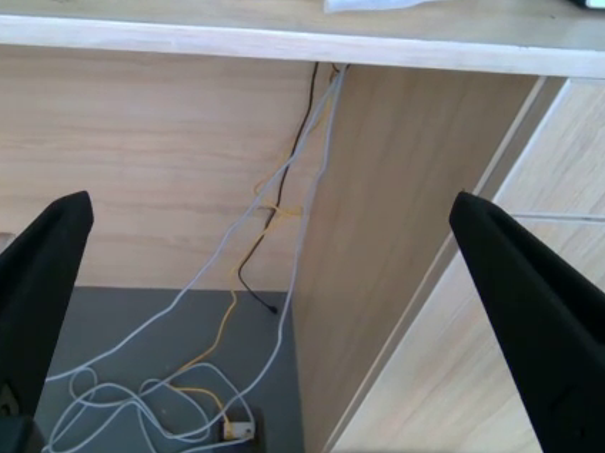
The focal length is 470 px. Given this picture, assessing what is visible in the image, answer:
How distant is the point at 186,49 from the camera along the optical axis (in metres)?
0.282

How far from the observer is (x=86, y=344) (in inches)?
44.04

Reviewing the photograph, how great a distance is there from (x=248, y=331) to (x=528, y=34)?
100.2cm

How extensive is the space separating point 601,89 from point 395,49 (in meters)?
0.148

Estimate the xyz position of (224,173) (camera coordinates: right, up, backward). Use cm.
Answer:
(-16.4, 11.0, -98.7)

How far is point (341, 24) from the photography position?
29.9cm

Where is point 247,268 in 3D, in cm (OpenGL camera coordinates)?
(-14.2, -10.7, -121.0)

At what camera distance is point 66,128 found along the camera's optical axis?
2.865 feet

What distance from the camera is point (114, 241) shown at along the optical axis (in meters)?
1.109

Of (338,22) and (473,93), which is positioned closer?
(338,22)

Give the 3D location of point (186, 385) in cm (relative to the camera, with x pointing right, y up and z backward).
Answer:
(-27.3, -37.2, -109.8)

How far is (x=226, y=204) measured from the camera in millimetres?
1049

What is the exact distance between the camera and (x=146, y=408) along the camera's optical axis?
104.8cm

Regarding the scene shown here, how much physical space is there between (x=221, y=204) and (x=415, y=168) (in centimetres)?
57.7

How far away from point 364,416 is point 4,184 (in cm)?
84.5

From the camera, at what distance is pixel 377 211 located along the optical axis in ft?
2.211

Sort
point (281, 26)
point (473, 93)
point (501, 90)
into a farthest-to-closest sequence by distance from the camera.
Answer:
point (473, 93)
point (501, 90)
point (281, 26)

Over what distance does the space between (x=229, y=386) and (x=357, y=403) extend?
47.5 centimetres

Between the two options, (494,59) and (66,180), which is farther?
(66,180)

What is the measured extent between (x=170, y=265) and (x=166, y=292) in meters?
0.098

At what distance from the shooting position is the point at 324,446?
2.966ft

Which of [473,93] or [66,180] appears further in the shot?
[66,180]

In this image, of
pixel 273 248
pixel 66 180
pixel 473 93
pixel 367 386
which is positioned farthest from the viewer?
pixel 273 248
